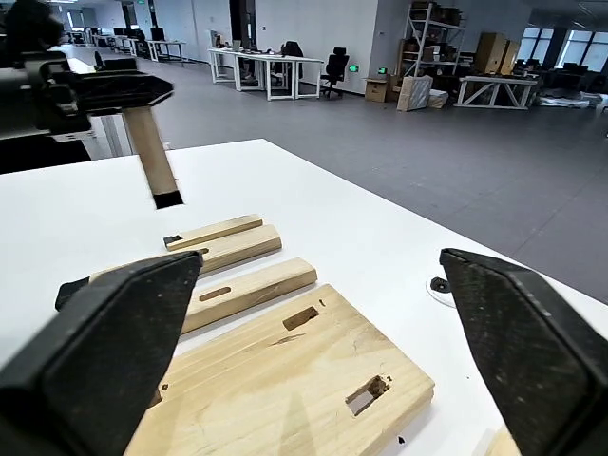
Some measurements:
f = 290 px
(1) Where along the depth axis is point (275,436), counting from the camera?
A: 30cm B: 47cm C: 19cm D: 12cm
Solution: C: 19cm
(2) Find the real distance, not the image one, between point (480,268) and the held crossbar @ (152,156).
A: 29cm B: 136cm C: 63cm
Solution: A: 29cm
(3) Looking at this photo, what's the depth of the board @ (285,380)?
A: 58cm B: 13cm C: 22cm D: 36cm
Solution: C: 22cm
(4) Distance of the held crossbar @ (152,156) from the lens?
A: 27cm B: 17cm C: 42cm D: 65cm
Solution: A: 27cm
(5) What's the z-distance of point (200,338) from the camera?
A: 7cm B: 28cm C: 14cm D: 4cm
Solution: B: 28cm
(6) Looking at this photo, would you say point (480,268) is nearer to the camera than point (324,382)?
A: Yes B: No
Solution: A: Yes
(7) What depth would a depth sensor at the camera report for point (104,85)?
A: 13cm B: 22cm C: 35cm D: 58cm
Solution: B: 22cm
